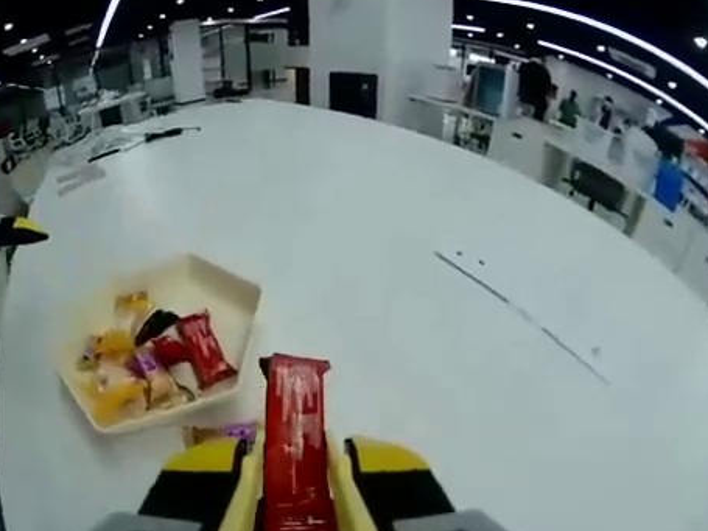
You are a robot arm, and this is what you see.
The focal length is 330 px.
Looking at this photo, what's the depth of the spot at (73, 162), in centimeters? 77.1 cm
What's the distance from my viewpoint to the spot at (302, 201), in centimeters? 54.2 cm
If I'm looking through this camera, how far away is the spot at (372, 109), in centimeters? 267.0 cm
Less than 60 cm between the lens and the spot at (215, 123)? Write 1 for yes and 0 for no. 0
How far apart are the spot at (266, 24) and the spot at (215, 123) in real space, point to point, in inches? 234.9 in
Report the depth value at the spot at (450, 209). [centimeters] 57.5 cm
